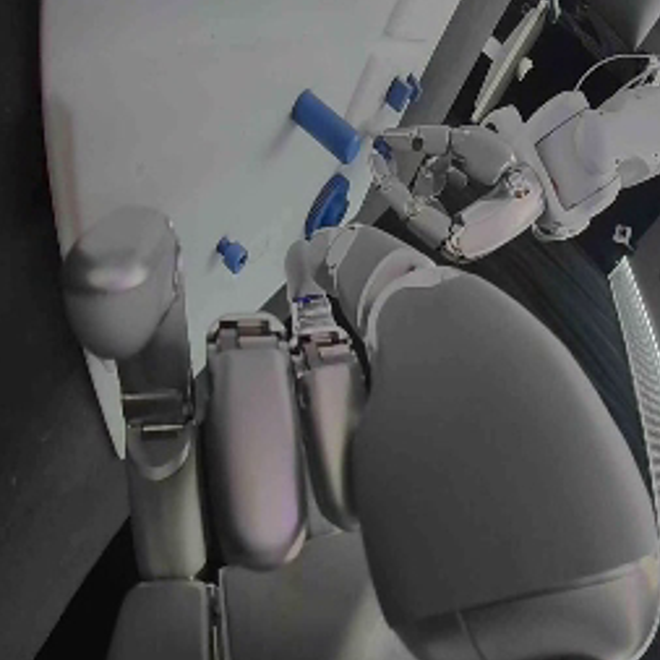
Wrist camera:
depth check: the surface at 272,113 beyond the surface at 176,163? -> Yep
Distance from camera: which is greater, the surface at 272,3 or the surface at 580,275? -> surface at 580,275
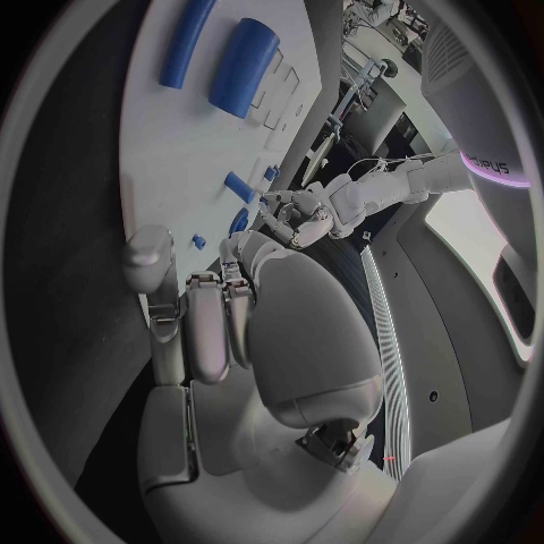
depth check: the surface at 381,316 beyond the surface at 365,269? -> Nope
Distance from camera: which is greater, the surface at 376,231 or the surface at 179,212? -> surface at 376,231
